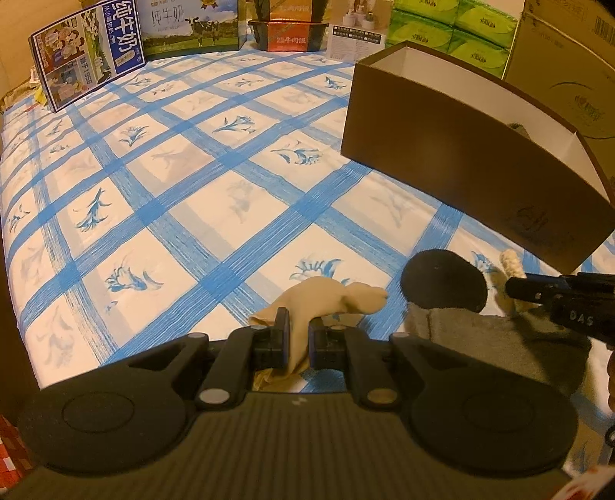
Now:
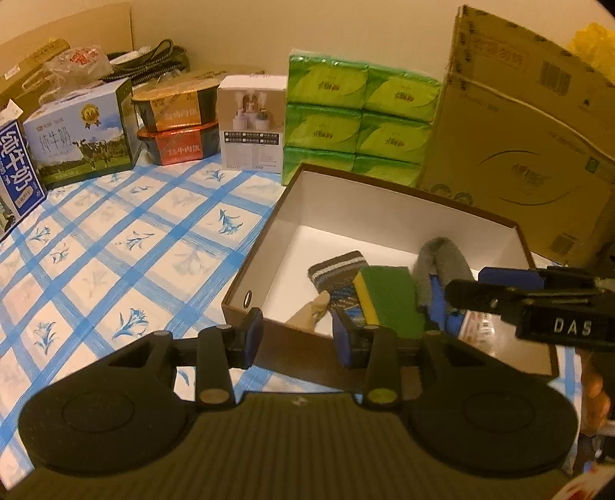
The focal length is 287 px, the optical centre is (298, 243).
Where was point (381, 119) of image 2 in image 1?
[468, 36]
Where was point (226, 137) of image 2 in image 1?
[334, 31]
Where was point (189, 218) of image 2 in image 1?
[297, 77]
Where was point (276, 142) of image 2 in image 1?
[378, 42]
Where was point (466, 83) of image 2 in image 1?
[536, 21]
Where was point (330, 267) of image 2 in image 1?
hidden
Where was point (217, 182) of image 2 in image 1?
[321, 63]
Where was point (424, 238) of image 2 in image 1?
hidden
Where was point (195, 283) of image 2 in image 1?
[303, 108]
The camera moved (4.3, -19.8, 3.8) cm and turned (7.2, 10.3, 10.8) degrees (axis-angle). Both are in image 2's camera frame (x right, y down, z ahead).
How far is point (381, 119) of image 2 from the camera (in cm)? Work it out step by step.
Same point in image 1: (468, 36)
Lens distortion: too large to triangulate
Depth ≈ 45.1 cm
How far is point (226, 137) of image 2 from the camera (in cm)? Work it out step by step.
Same point in image 1: (334, 31)
Lens distortion: too large to triangulate
Depth ≈ 53.0 cm
